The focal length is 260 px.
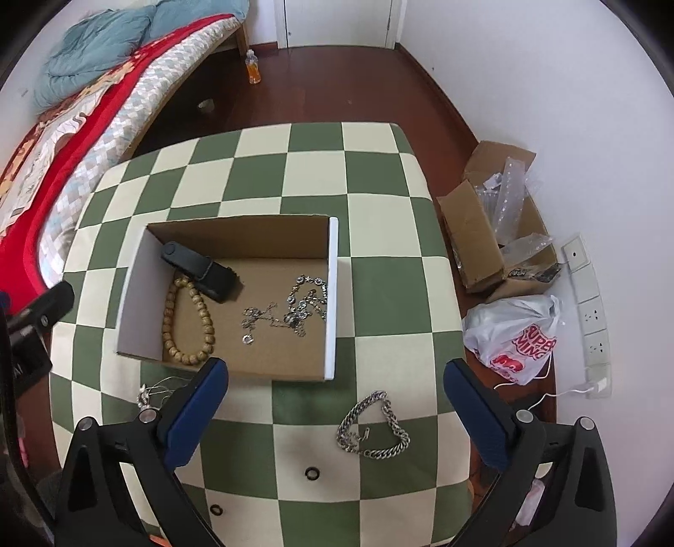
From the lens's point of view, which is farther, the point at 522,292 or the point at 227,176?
the point at 522,292

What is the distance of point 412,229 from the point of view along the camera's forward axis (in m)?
0.274

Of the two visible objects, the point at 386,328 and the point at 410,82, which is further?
the point at 410,82

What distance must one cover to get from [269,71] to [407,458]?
1.890 metres

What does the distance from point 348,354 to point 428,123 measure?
4.095 feet

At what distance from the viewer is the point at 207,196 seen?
285 mm

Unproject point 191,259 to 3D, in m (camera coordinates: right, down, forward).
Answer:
(-0.124, -0.023, 0.201)

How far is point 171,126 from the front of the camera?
99.5cm

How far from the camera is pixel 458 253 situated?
663 mm

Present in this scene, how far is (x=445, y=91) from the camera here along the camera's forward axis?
40.21 inches

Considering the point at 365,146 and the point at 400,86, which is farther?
the point at 400,86

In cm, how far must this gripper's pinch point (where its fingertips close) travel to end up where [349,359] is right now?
10.2

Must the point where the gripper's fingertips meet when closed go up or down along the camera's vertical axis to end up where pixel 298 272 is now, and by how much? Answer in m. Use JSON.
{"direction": "up", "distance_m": 0.049}

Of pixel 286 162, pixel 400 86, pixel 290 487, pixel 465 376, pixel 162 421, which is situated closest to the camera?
pixel 162 421

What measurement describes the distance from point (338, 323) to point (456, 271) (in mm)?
629

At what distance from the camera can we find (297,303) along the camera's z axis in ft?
0.790

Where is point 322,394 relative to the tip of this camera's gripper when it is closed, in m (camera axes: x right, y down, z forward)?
(-0.012, 0.059, 0.085)

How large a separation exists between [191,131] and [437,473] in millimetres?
1471

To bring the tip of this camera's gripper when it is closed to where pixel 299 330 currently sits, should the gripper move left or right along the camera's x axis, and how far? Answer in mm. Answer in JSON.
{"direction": "left", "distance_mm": 34}

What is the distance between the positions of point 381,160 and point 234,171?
7.65 inches

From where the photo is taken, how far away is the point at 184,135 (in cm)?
96.0

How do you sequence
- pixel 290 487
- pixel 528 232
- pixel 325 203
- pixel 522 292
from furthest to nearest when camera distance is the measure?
pixel 528 232, pixel 522 292, pixel 325 203, pixel 290 487

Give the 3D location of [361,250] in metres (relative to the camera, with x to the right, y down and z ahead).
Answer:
(0.027, -0.037, 0.263)

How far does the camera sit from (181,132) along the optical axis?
3.179 ft

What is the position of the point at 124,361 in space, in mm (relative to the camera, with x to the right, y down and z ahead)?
(-237, 85, 212)

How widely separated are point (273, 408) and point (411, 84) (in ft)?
5.669

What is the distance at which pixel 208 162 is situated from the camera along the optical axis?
0.306 m
